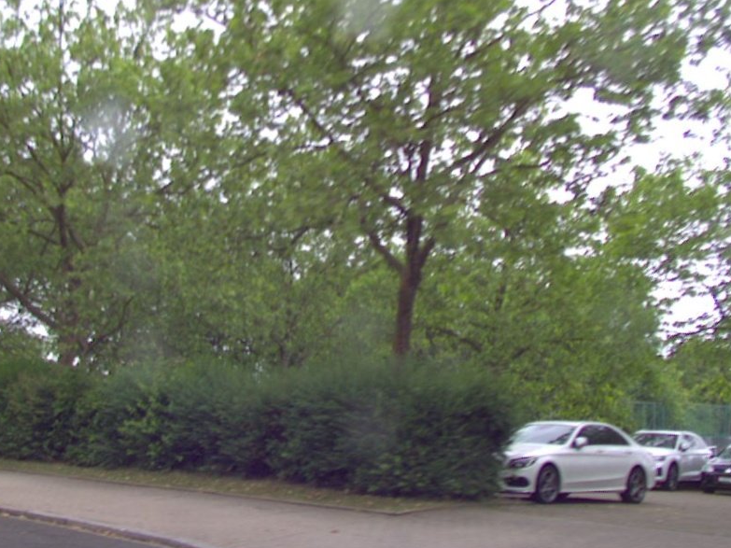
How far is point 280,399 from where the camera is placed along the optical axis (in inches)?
607

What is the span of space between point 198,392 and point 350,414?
4.27 meters

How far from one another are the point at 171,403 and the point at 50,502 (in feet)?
11.4

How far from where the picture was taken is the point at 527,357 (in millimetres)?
32661

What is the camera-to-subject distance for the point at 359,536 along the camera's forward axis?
11014 millimetres

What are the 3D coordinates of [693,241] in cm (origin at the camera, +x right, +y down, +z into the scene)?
(918, -81, 2842)

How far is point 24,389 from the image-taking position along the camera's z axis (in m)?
20.3

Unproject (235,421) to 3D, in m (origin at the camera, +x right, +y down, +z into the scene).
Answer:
(-2.26, 2.51, 16.11)

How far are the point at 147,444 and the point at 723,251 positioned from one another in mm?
18339

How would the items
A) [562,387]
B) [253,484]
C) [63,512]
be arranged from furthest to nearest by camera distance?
[562,387] > [253,484] > [63,512]

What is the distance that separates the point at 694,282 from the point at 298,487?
15.1m

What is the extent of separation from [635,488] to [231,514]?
8426 millimetres

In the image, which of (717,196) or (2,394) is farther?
(717,196)

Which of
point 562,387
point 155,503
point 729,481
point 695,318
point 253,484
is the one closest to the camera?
point 155,503

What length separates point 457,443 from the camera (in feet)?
45.3

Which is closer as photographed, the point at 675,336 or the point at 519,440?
the point at 519,440

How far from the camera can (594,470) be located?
16.8 meters

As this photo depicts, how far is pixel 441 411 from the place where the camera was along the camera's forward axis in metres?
13.5

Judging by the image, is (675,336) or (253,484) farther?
(675,336)

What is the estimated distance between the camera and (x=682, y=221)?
27614 mm

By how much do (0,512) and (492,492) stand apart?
745 cm

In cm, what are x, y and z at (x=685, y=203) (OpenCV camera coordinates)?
(902, -187, 2865)

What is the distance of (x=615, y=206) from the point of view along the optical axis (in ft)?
58.5
